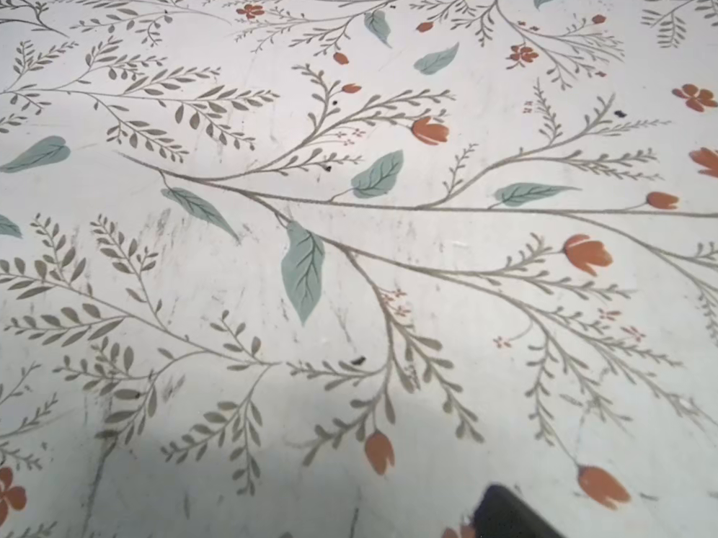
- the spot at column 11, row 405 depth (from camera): 132 millimeters
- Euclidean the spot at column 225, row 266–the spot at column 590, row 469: 120 millimeters
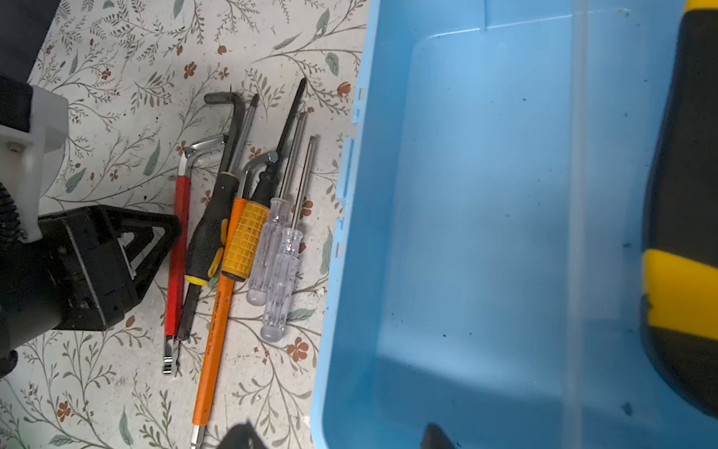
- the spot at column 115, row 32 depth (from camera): 422 millimeters
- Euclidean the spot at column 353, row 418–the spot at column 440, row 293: 84 millimeters
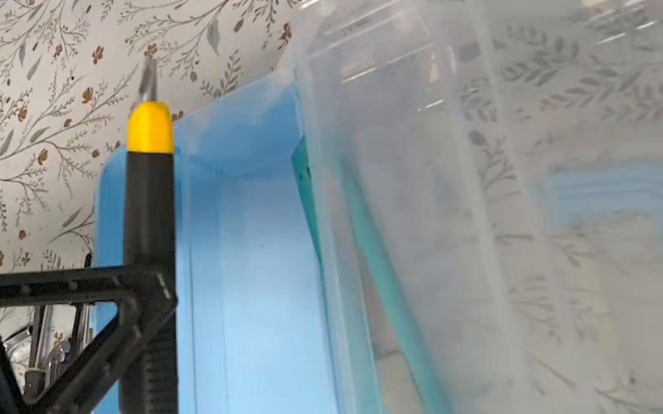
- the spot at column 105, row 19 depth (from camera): 518 millimeters
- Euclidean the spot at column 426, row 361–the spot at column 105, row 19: 444 millimeters
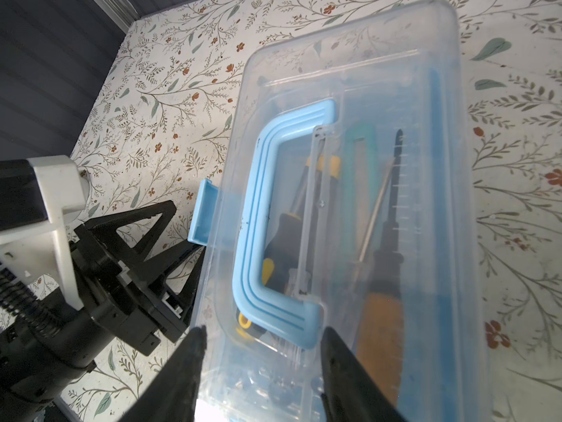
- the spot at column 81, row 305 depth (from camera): 158 millimeters
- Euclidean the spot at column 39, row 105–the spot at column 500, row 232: 794 millimeters
